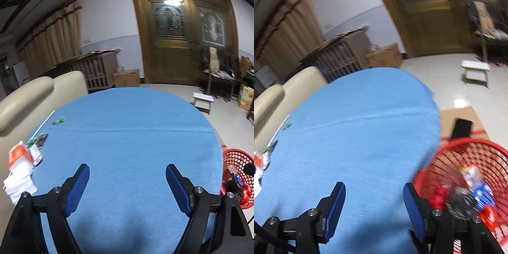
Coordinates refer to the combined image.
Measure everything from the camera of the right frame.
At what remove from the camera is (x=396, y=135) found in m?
0.298

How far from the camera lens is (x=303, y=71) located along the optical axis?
37.80 inches

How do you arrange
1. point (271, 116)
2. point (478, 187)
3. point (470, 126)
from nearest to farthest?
point (478, 187), point (470, 126), point (271, 116)

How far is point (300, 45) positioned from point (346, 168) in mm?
3600

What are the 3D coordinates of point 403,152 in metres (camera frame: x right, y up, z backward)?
(0.042, -0.047, -0.262)

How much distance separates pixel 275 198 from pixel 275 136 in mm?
502

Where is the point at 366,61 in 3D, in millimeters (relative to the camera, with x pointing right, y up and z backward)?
(-222, 1107, -2193)

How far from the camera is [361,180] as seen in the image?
0.818ft

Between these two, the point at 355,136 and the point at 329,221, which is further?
the point at 355,136

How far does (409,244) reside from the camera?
18.5 centimetres

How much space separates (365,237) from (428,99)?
13.25 inches

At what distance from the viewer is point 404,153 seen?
10.19 inches

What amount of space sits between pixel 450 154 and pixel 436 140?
0.210 ft

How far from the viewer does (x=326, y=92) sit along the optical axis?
0.732 meters

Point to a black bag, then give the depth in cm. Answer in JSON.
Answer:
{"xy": [461, 200], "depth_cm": 20.0}

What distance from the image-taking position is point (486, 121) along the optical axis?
893mm

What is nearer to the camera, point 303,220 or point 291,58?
point 303,220

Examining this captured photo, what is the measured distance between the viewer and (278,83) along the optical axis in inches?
142.53
